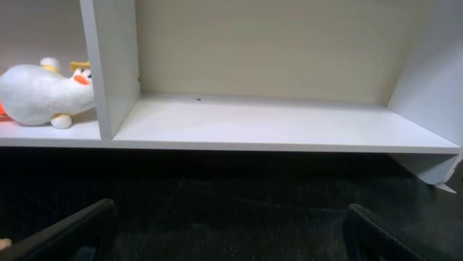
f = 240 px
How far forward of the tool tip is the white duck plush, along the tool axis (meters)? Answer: 0.195
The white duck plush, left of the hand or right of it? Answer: left
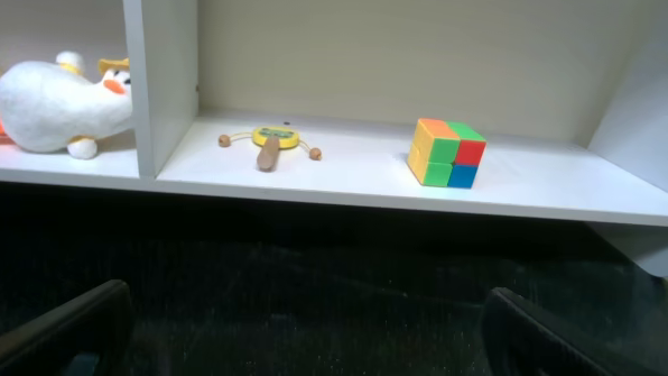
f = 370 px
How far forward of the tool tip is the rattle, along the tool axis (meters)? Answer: 0.279
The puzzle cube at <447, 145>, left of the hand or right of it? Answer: right
